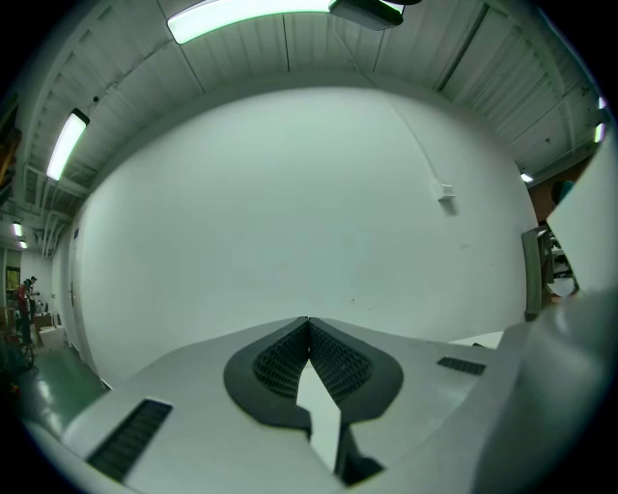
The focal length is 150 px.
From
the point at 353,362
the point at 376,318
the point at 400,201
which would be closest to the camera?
the point at 353,362

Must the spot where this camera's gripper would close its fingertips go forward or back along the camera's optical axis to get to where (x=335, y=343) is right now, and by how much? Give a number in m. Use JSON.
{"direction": "back", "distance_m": 0.038}

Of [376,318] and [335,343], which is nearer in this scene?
[335,343]

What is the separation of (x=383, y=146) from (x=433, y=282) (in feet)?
2.062

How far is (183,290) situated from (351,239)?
67.0 cm

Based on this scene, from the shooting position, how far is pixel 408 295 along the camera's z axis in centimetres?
44.5

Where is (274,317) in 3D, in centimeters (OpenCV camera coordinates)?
(-11.1, 23.4, 44.2)

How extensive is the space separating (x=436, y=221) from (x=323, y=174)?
0.513m

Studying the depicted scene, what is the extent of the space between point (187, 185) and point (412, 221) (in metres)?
0.990

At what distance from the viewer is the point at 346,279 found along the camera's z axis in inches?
18.14

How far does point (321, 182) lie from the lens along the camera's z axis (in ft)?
1.711

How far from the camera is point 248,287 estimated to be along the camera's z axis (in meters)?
0.460

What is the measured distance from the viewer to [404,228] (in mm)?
489

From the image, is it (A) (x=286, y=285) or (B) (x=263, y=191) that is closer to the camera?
(A) (x=286, y=285)

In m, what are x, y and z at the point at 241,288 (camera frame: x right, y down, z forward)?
(-0.227, 0.141, 0.460)

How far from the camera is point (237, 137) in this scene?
1.898 ft

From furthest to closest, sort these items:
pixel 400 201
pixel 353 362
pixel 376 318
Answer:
pixel 400 201, pixel 376 318, pixel 353 362

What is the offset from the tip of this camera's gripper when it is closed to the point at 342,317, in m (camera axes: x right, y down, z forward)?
(0.101, 0.178, 0.328)

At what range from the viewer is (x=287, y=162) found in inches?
21.30

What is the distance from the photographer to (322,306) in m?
0.447

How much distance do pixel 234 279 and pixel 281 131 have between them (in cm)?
67.7

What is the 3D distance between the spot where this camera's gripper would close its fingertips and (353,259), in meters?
0.389

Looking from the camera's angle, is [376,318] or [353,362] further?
[376,318]

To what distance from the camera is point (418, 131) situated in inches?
23.08

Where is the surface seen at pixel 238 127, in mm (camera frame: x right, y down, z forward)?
(-363, -621, 592)

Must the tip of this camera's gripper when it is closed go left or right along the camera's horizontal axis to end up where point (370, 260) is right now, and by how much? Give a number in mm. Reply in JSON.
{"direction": "right", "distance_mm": 200}

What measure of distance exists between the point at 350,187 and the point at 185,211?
694mm
